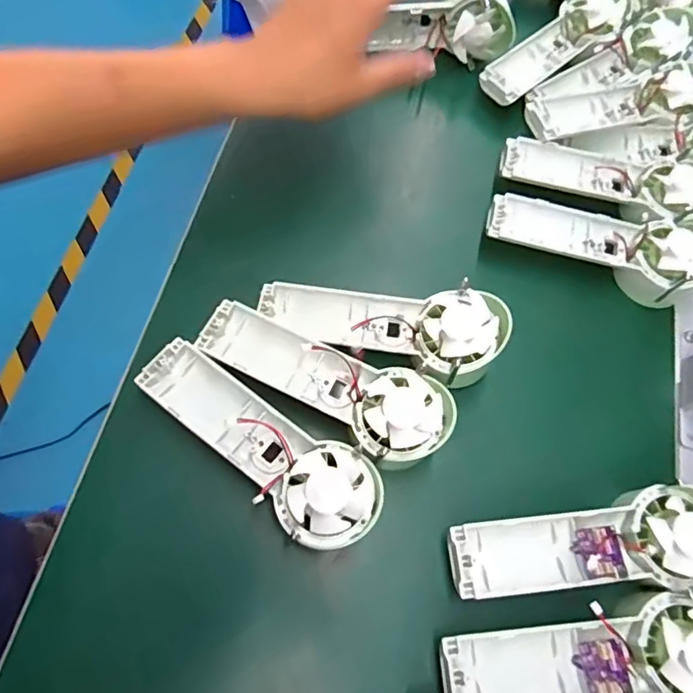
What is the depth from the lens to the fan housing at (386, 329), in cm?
37.8
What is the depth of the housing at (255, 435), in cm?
33.6
